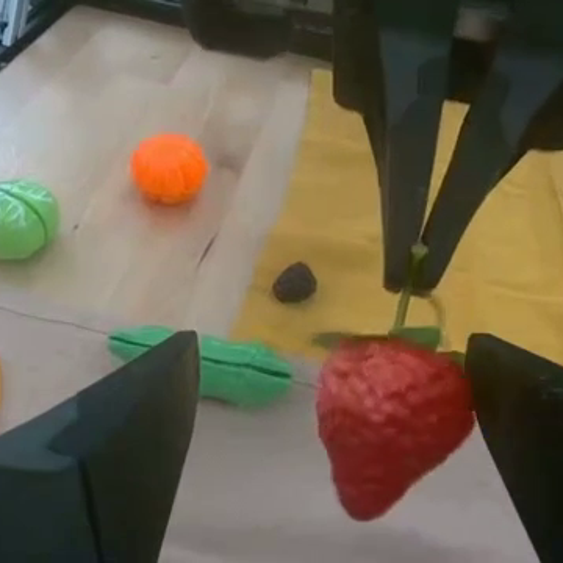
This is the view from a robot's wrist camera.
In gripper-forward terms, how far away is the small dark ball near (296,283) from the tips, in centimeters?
19.7 cm
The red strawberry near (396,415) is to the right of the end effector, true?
Yes
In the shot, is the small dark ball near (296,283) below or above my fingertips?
Above
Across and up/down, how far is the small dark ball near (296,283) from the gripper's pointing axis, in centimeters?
0.3 cm to the right, then 5.7 cm down
